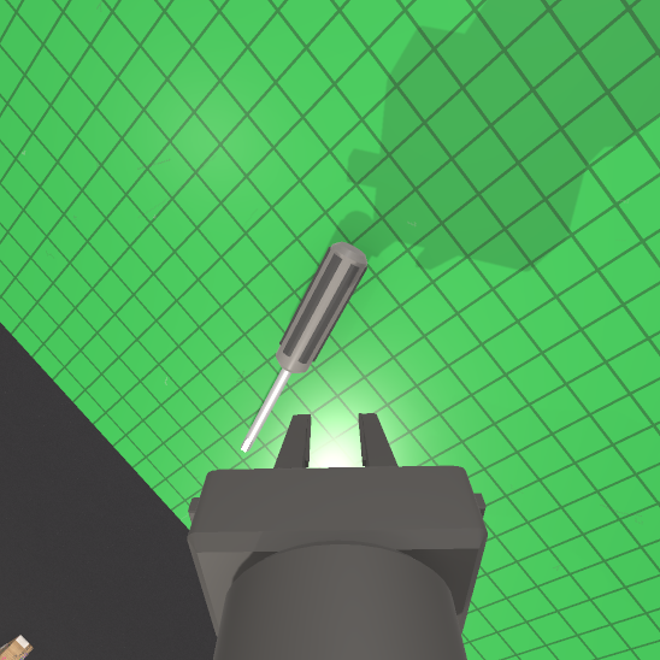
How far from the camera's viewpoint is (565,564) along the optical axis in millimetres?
251

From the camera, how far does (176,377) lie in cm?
27.6

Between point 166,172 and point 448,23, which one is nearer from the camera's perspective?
point 448,23

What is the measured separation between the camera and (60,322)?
28.5 cm

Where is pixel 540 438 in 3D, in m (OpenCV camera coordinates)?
(0.114, 0.059, 0.233)

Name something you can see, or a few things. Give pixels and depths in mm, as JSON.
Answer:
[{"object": "screwdriver", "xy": [313, 322], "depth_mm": 221}]

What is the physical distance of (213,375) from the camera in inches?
10.60

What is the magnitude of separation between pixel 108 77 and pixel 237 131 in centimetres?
7.7

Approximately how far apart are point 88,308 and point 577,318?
0.933ft

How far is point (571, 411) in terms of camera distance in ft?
0.736

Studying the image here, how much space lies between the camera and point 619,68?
17.8 cm

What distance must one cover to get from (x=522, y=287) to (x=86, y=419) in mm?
1700

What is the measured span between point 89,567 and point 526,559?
2.100 metres

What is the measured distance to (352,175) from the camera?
0.215 metres

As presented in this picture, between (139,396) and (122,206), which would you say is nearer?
(122,206)

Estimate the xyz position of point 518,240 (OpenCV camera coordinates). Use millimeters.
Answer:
(90, -43, 206)

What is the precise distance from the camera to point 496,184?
20.1 centimetres
